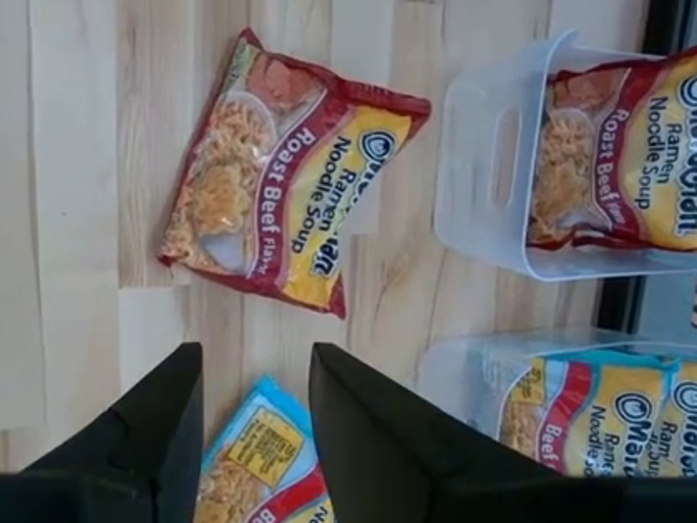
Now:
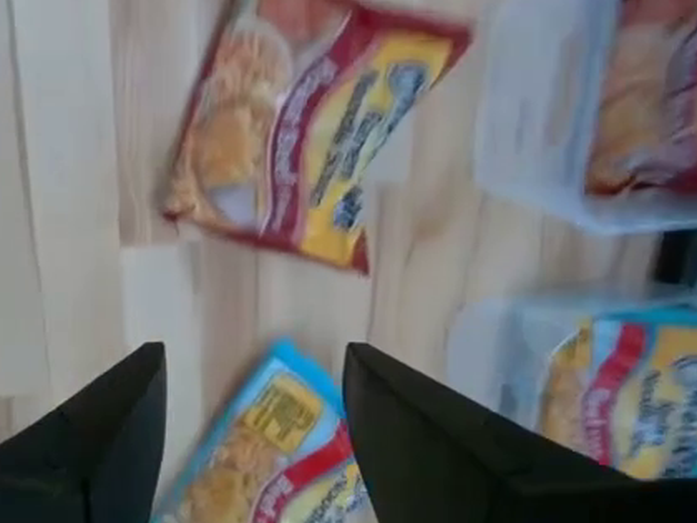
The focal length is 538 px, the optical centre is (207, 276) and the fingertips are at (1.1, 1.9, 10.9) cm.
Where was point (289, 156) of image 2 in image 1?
[274, 210]
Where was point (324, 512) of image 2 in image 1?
out of view
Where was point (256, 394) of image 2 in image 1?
[240, 429]
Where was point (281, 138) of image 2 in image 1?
[266, 194]
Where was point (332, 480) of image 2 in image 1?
[312, 512]
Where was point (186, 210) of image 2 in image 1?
[180, 255]
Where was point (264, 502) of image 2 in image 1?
out of view
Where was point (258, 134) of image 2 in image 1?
[246, 189]
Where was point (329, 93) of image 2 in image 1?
[309, 156]
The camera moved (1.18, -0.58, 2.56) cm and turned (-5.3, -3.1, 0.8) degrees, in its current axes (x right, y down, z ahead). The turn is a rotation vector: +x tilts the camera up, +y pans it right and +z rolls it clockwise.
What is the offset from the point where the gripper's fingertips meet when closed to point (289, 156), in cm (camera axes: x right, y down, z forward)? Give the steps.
Match in image 1: (274, 210)
Lens distortion: small
Corrected for the turn = (274, 210) rotated by (5.3, 3.1, -0.8) degrees = (304, 157)
Disparity in x = 304 − 289 = 15 px
Pixels from centre = 304 − 207 = 97 px
Depth = (focal length × move right − pixels from centre × move ahead) ÷ disparity = (538 × 1.18 − 97 × 2.56) ÷ 15 = (634.84 − 248.32) ÷ 15 = 386.52 ÷ 15 = 25.8 cm
Right of the camera = (x − centre x) × depth ÷ focal length = (289 − 207) × 25.8 ÷ 538 = 3.9 cm
Down from the camera = (y − centre y) × depth ÷ focal length = (156 − 276) × 25.8 ÷ 538 = -5.8 cm
Offset = (right, down, depth) − fingertips = (3.9, -5.8, 25.8) − (1.1, 1.9, 10.9) = (2.8, -7.7, 14.9) cm
Would the fingertips close on that exact spot? no
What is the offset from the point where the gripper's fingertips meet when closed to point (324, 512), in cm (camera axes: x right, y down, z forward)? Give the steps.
Match in image 1: out of view, so can't triangulate
Estimated depth ≈ 32.4 cm
Right of the camera = (x − centre x) × depth ÷ focal length = (324 − 207) × 32.4 ÷ 538 = 7.0 cm
Down from the camera = (y − centre y) × depth ÷ focal length = (512 − 276) × 32.4 ÷ 538 = 14.2 cm
Offset = (right, down, depth) − fingertips = (7.0, 14.2, 32.4) − (1.1, 1.9, 10.9) = (5.9, 12.3, 21.5) cm
Would the fingertips close on that exact spot? no
